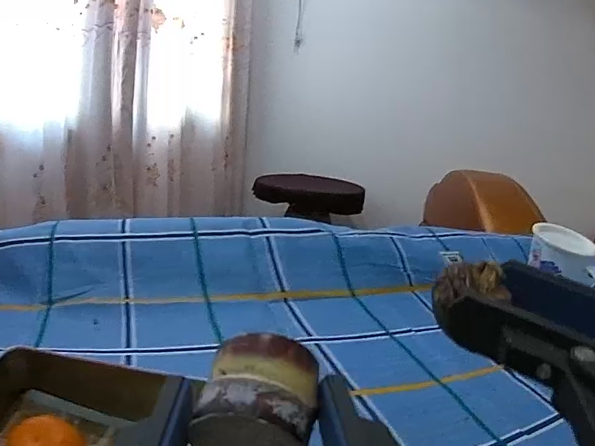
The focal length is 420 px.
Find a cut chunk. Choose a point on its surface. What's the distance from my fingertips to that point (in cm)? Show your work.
Where the fingertips would meet: pixel (253, 390), depth ≈ 13.1 cm
Cut chunk: pixel (259, 405), depth ≈ 10.1 cm
Ahead = object depth - fingertip depth = 10.1 - 13.1 = -3.0 cm
Right of the fingertips ≈ 0.2 cm
Down from the fingertips ≈ -0.4 cm
Total distance = √(ahead² + right² + down²) = √((-3.0)² + 0.2² + (-0.4)²) = 3.0 cm
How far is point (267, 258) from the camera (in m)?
0.443
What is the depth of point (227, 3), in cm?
194.7
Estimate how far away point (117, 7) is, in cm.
115.3
